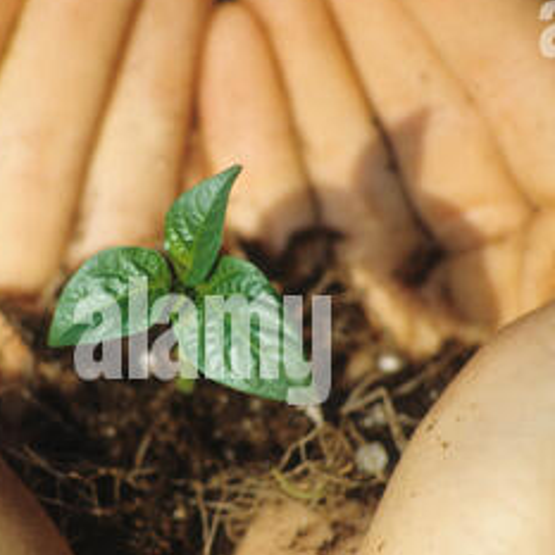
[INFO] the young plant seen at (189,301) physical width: 1.5 inches
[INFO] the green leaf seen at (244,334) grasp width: 0.7 inches
